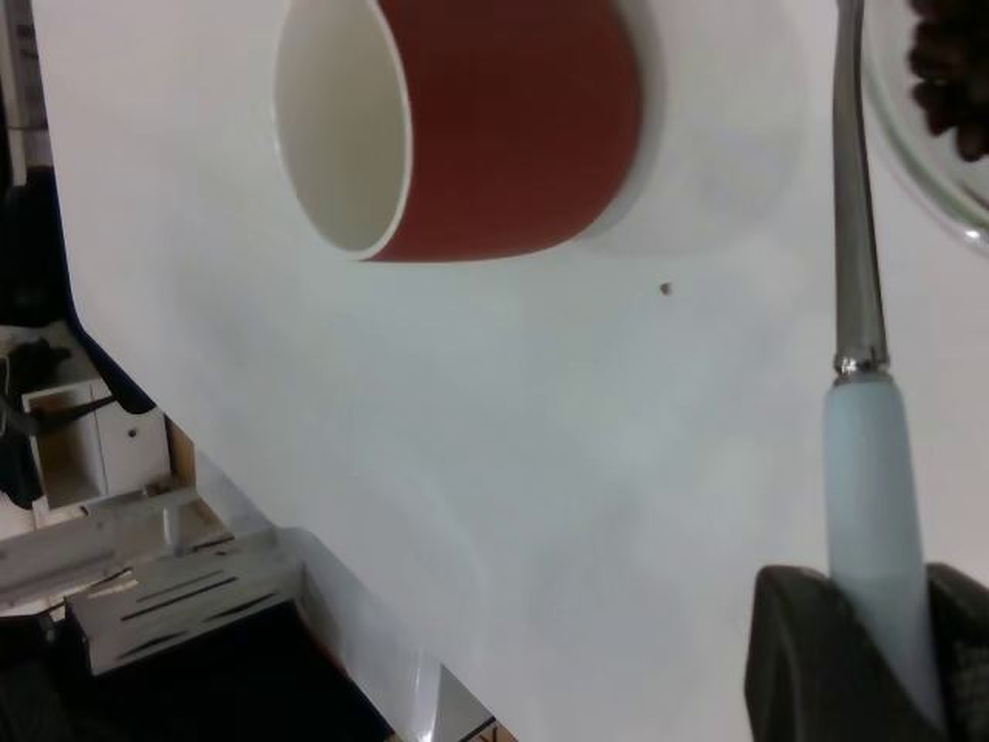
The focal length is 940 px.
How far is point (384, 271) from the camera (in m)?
0.436
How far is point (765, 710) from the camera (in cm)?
11.8
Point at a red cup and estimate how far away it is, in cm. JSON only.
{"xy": [455, 130], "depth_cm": 24.6}
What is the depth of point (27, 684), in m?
0.602
